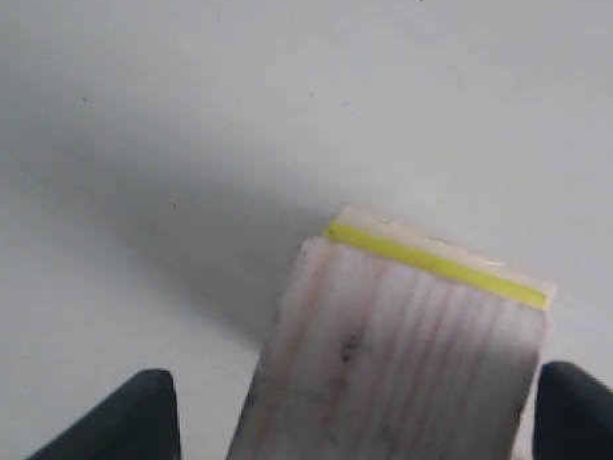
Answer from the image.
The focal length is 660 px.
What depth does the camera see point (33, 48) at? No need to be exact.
I'd say 14 inches.

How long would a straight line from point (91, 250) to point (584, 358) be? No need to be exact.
About 10 inches apart.

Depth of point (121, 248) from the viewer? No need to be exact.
Estimated at 13 inches.

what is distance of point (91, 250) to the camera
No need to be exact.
I'd say 14 inches.

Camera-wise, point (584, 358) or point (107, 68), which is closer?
Point (584, 358) is nearer the lens.

